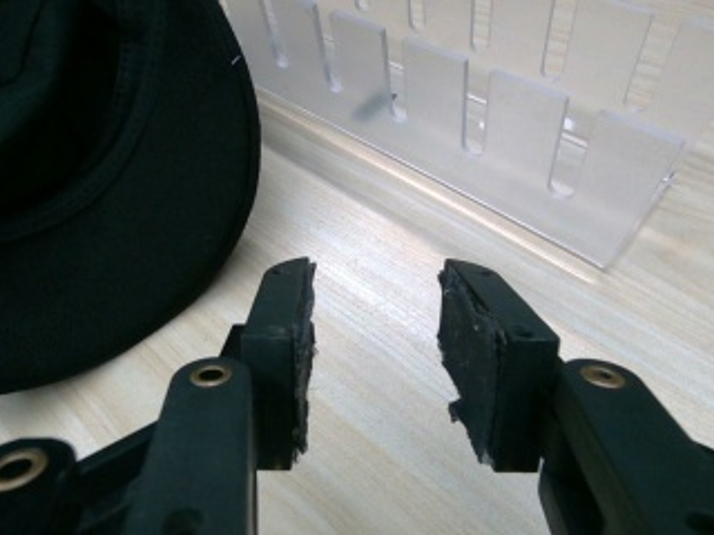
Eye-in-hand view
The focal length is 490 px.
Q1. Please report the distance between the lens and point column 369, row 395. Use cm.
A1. 17.6 centimeters.

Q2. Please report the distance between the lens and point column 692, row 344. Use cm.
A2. 18.1 centimeters.

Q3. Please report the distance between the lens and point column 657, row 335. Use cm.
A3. 18.3 centimeters.

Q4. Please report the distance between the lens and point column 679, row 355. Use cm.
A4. 17.9 centimeters.

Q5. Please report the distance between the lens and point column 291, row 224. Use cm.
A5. 22.5 centimeters.

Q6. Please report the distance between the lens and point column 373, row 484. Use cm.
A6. 15.9 centimeters.

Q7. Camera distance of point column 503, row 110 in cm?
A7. 17.8 centimeters.

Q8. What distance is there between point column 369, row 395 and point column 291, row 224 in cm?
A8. 9.0 centimeters.

